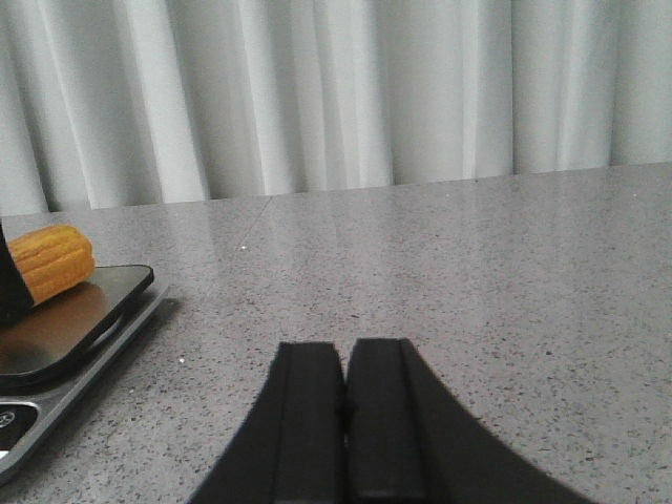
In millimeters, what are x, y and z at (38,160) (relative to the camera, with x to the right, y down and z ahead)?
(-422, -114, 747)

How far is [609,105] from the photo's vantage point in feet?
2.150

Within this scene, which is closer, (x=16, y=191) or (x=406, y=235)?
(x=406, y=235)

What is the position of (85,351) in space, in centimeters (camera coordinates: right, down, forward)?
(-14.2, 6.4, 29.9)

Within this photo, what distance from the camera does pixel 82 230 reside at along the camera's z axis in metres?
0.635

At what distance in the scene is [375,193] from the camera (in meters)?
0.667

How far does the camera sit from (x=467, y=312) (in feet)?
1.160

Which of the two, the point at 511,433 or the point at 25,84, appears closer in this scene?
the point at 511,433

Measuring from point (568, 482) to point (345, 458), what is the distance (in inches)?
6.98

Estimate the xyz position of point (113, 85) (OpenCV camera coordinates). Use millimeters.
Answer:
(-294, -207, 700)

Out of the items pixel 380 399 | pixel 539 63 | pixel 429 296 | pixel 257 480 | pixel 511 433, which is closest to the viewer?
pixel 257 480

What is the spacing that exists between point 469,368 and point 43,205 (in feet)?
2.227

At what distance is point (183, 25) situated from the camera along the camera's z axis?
26.16 inches

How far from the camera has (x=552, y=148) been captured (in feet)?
2.238

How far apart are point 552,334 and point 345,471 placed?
0.904 ft

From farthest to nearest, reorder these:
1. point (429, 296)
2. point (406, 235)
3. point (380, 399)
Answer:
point (406, 235)
point (429, 296)
point (380, 399)

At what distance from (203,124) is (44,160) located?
242 millimetres

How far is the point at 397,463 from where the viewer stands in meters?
0.075

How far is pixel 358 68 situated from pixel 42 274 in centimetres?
45.3

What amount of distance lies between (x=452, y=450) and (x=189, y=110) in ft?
2.216

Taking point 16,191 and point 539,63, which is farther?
point 16,191

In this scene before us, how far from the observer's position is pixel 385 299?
0.382m

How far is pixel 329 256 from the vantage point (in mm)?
473
